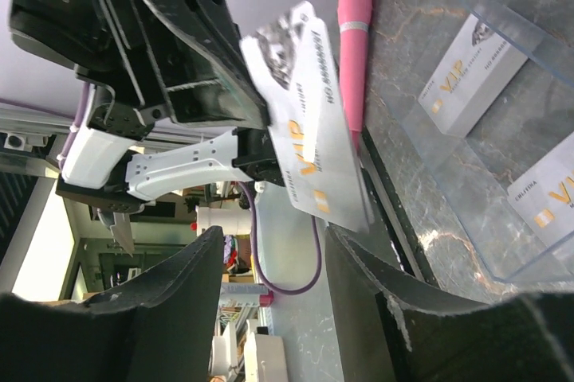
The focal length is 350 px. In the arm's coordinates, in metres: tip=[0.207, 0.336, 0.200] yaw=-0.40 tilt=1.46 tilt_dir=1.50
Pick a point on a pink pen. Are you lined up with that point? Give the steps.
Pink pen: pixel (350, 71)
Spot straight below the gripper: (573, 253)
Offset right in the image ~ -0.185 m
Offset up in the image ~ 0.268 m
Image right, in the arm's axes = (cos(yaw), sin(yaw)) = (cos(-0.40), sin(-0.40)) = (0.921, -0.389)
Image up, in the arm's axes = (-sin(yaw), cos(yaw)) = (0.389, 0.921)
Move = offset right * image right + offset up * image up = -0.185 * (0.921, -0.389) + 0.268 * (0.389, 0.921) = (-0.066, 0.319) m
Target = tip + move = (0.207, 0.336) + (-0.066, 0.319) = (0.141, 0.655) m
Length of the move = sqrt((-0.066)**2 + 0.319**2) = 0.326 m
Lined up (within 0.02 m)? 0.326 >= 0.02, so no
